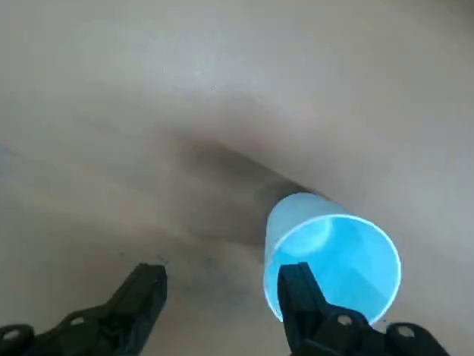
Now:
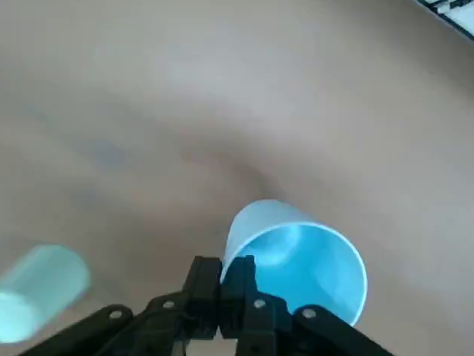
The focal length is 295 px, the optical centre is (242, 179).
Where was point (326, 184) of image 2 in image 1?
[309, 184]
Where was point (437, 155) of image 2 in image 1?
[467, 138]
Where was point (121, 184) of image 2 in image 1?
[15, 196]
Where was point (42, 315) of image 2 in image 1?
out of view
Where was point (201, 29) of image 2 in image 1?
out of view
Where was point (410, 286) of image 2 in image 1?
[430, 318]
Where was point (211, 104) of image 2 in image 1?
[133, 74]
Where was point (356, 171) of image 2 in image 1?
[352, 165]
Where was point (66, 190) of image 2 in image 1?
out of view
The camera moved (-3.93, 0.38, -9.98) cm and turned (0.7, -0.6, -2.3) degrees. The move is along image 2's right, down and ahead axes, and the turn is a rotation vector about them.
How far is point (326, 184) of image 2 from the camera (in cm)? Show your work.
Match in image 1: (309, 184)
Lens distortion: small
Corrected for the turn = (309, 184) rotated by (-0.7, 0.6, 2.3) degrees = (312, 190)
Disparity in x = 312 − 326 = -14 px
Pixels from centre = 312 − 242 = 70 px
Depth = (focal length × move right − pixels from centre × move ahead) / disparity = (295 × (-3.93) − 70 × (-9.98)) / (-14) = (-1159.35 − (-698.6)) / (-14) = -460.75 / (-14) = 32.9 cm
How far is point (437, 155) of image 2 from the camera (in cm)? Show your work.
Match in image 1: (467, 138)
Lens distortion: small
Corrected for the turn = (467, 138) rotated by (-0.7, 0.6, 2.3) degrees = (473, 151)
Disparity in x = 473 − 437 = 36 px
Pixels from centre = 473 − 242 = 231 px
Depth = (focal length × move right − pixels from centre × move ahead) / disparity = (295 × (-3.93) − 231 × (-9.98)) / 36 = (-1159.35 − (-2305.38)) / 36 = 1146.03 / 36 = 31.8 cm
